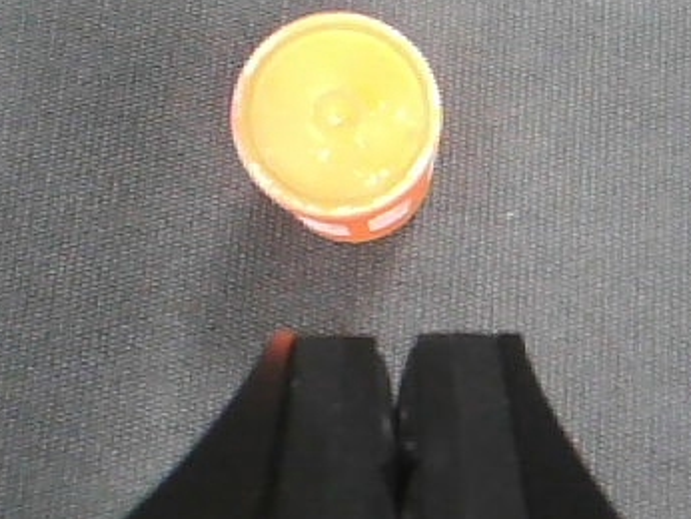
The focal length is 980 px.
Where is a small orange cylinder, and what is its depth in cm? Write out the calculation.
Pixel: (336, 102)
Edges: (232, 126), (440, 126)
Size in the image = 440 - 232 = 208 px
Physical size ≈ 4.6 cm
Depth = focal length * physical size / size in the image = 980 * 4.6 / 208 = 21.7 cm
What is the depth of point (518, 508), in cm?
8.2
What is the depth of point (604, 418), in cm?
27.5
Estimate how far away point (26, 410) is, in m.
0.28
